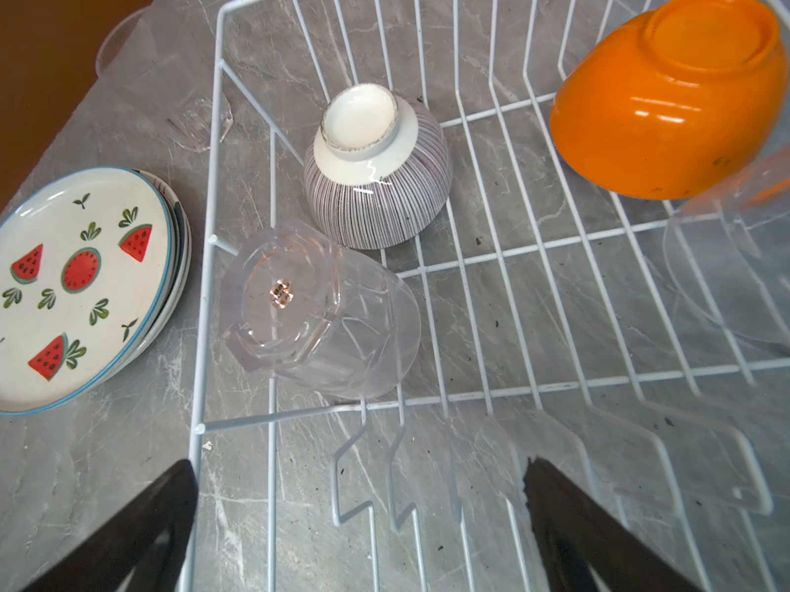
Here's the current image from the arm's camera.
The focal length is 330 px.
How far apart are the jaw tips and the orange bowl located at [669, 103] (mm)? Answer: approximately 229 mm
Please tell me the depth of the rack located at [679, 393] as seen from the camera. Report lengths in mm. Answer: approximately 193 mm
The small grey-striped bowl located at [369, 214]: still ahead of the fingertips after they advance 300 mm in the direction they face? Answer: no
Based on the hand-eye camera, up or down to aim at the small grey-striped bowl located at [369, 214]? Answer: up
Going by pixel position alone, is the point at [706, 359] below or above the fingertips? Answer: above
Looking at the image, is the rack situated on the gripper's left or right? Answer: right
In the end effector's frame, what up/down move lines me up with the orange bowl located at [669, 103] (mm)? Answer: up: 89 mm
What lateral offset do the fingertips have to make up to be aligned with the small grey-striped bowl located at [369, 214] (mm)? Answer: right: 9 mm
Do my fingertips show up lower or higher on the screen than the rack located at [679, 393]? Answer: lower
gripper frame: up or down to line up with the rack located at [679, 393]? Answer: down
